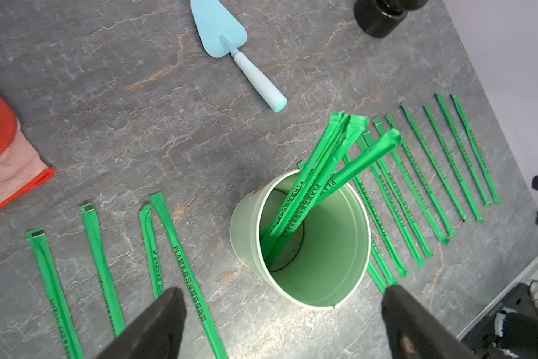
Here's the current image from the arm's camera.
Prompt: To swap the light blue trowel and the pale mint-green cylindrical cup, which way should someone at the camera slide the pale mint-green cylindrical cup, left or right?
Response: Left.

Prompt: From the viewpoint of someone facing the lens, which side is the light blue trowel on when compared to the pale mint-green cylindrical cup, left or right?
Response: Right.

